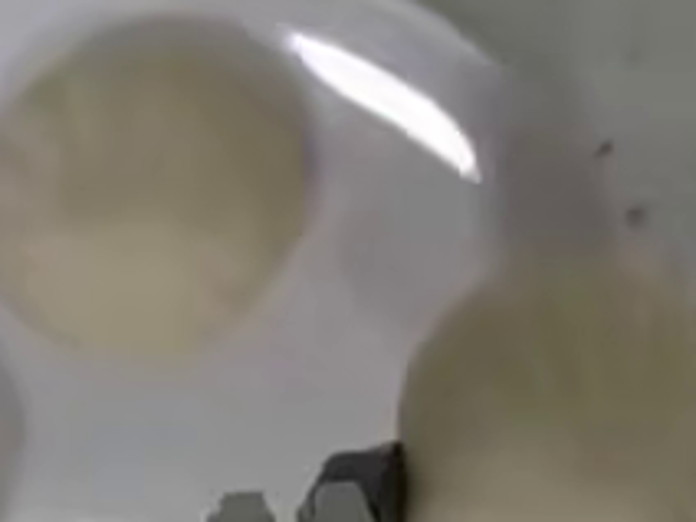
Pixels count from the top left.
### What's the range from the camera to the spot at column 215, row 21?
294 millimeters, roughly.

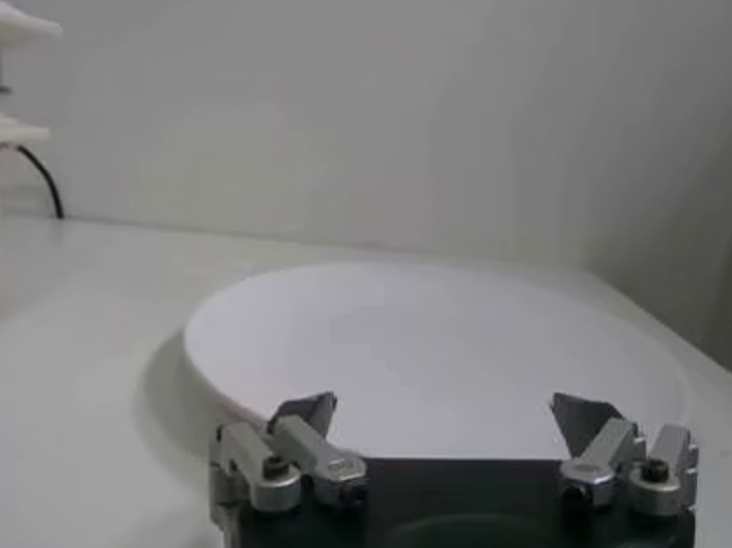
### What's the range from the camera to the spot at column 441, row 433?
303 millimeters, roughly.

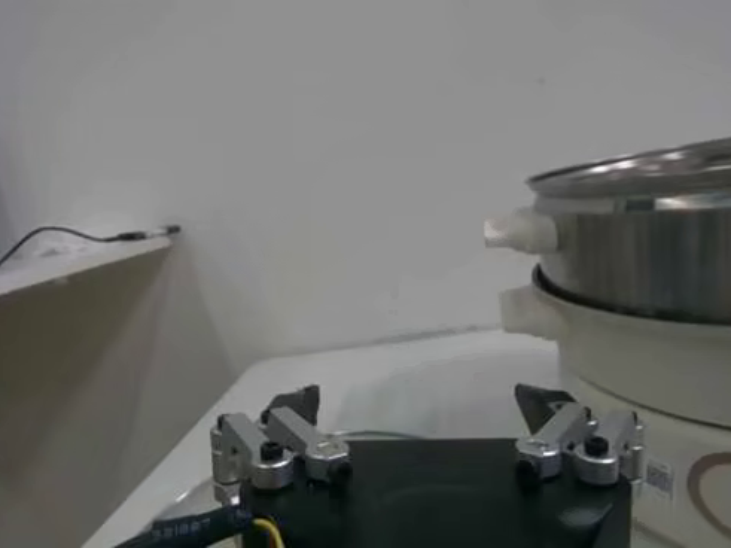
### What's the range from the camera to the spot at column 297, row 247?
742 millimeters, roughly.

